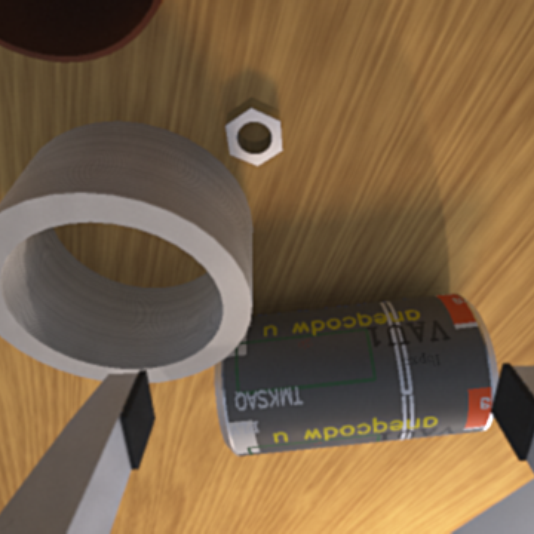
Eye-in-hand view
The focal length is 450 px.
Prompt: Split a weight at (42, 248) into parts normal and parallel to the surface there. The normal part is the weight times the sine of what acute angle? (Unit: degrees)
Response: approx. 0 deg

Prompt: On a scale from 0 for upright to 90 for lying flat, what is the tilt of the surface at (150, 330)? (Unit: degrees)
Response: approx. 0 deg

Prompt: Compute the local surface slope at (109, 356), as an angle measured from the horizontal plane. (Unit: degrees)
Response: approx. 90 deg

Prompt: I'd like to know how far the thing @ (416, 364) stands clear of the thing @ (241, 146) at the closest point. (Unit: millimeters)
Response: approx. 77 mm

